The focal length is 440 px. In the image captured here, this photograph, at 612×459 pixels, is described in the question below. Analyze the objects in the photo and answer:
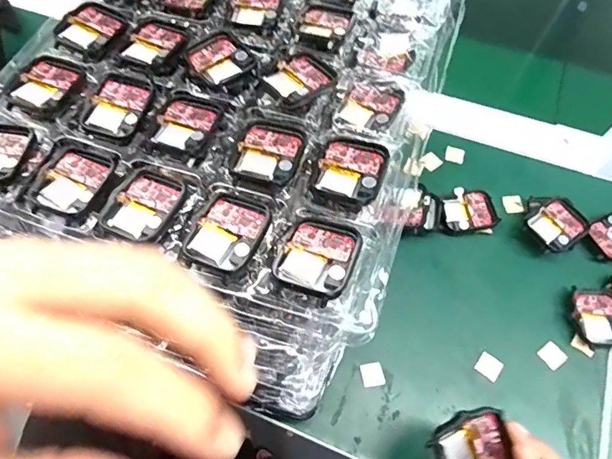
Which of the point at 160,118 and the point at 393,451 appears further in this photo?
the point at 393,451

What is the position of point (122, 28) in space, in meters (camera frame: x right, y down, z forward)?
(-0.124, -0.136, 0.291)

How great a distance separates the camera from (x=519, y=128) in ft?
1.433

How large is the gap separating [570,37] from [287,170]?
0.787m

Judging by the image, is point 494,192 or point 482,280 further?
point 494,192

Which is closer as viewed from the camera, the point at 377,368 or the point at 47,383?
the point at 47,383

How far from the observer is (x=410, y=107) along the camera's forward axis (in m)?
0.437

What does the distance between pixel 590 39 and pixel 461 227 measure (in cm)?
62.8

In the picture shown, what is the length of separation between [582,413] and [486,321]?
0.085m

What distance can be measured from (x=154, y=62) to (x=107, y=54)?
3.3 cm

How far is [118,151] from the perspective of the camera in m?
0.251

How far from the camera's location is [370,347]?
13.30 inches

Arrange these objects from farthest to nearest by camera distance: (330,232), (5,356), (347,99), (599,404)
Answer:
1. (599,404)
2. (347,99)
3. (330,232)
4. (5,356)

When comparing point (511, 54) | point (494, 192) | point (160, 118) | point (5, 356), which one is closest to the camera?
point (5, 356)

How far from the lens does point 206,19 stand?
30.4 cm

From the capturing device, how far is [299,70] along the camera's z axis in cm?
28.0

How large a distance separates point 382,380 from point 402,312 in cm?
5.5

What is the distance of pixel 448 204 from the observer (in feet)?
1.275

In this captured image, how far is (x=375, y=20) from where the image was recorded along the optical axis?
0.322 metres

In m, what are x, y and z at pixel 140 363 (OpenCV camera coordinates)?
(-0.041, 0.033, 0.104)

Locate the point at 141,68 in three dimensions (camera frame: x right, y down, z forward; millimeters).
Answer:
(-105, -102, 274)

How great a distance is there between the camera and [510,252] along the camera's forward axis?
37.2 cm

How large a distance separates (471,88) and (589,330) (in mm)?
300
